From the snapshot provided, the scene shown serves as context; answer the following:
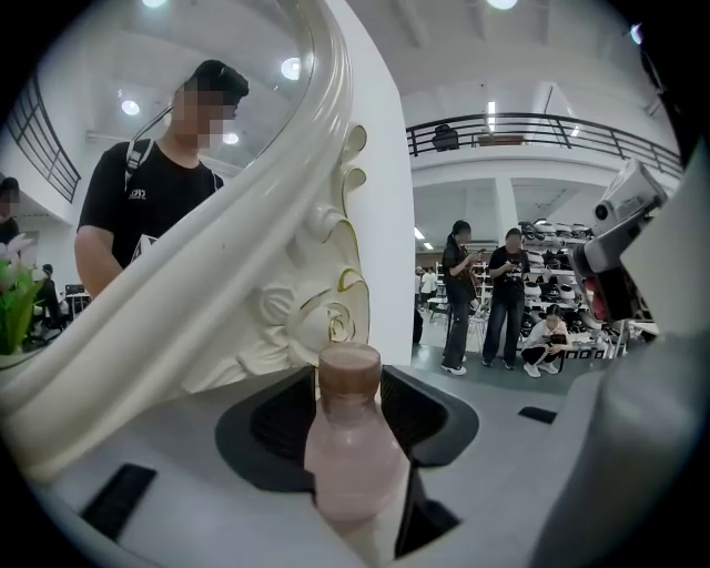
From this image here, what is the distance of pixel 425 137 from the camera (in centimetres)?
240.2

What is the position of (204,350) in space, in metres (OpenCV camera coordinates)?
(-0.075, 0.033, 0.064)

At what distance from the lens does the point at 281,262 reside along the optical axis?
10.4 cm

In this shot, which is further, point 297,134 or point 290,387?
point 297,134

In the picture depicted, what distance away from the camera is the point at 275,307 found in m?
0.102

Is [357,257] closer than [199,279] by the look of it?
No

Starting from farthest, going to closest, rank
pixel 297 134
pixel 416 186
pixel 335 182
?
1. pixel 416 186
2. pixel 335 182
3. pixel 297 134

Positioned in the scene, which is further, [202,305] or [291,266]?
[291,266]

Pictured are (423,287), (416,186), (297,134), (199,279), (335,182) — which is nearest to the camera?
(199,279)

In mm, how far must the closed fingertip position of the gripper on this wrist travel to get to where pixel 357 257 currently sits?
113

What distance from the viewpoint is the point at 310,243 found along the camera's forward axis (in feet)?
0.412

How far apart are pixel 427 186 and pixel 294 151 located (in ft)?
9.517

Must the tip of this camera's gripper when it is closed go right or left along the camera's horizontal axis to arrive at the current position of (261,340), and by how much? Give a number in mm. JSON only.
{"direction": "left", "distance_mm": 66}

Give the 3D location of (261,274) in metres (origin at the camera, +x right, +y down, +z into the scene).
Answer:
(-0.054, -0.005, 0.091)

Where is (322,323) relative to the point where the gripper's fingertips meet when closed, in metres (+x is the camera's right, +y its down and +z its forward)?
(-0.032, -0.023, 0.016)

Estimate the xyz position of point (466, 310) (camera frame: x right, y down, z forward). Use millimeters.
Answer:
(1226, 286, 1615)

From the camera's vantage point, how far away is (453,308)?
1692mm

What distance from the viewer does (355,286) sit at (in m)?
0.183

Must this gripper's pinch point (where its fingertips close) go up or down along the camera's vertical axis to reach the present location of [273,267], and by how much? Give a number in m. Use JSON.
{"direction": "up", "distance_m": 0.063}

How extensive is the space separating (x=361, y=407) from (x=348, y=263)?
131 millimetres

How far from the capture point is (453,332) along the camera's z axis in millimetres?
1640

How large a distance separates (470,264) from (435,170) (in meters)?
1.583

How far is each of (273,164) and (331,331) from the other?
0.124 metres

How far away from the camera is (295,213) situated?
0.350 ft

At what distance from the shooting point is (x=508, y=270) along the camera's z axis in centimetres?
144.3

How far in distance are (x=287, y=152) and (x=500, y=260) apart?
223.8 cm

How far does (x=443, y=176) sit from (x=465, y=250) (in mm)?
1245
